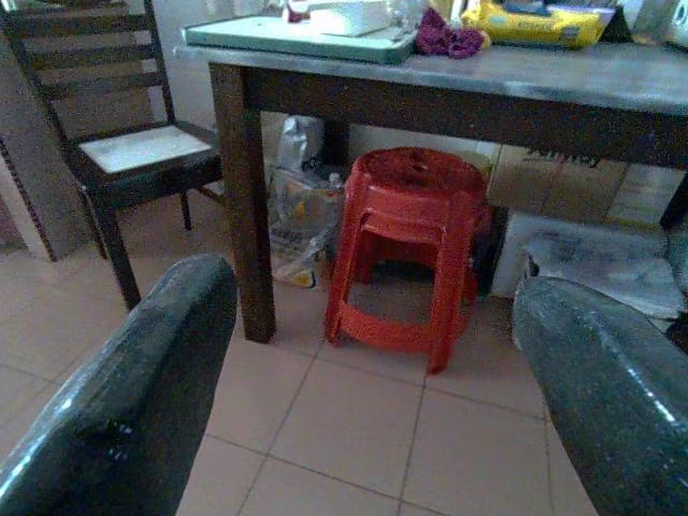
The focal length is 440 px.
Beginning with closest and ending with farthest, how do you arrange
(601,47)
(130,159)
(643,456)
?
1. (643,456)
2. (601,47)
3. (130,159)

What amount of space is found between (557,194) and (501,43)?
0.434 metres

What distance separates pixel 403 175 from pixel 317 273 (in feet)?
1.526

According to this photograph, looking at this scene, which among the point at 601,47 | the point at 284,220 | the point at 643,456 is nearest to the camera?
the point at 643,456

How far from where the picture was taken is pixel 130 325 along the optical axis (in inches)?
2.74

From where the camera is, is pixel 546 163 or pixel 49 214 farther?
pixel 49 214

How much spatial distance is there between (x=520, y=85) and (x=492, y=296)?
814 mm

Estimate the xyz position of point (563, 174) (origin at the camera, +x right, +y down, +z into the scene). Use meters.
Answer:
(0.540, -0.206, 1.073)

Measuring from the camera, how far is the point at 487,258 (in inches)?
50.10

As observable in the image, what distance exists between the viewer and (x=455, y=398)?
39.13 inches

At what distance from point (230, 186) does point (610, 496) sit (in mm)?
851

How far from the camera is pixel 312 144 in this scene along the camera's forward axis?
1.303 m

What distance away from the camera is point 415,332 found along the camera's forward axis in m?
0.986

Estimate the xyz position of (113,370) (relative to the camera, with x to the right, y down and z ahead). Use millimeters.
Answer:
(-33, 16, 61)

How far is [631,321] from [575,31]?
3.061 feet

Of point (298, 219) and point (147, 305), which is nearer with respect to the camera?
point (147, 305)

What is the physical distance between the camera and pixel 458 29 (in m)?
0.713

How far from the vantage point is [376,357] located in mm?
1086

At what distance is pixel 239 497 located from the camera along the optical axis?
0.818 meters

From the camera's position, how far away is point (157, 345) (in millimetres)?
66

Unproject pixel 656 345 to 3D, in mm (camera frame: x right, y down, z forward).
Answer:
(48, 14, 67)

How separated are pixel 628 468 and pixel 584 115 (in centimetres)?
64.1

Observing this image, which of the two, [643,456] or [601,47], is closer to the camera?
[643,456]
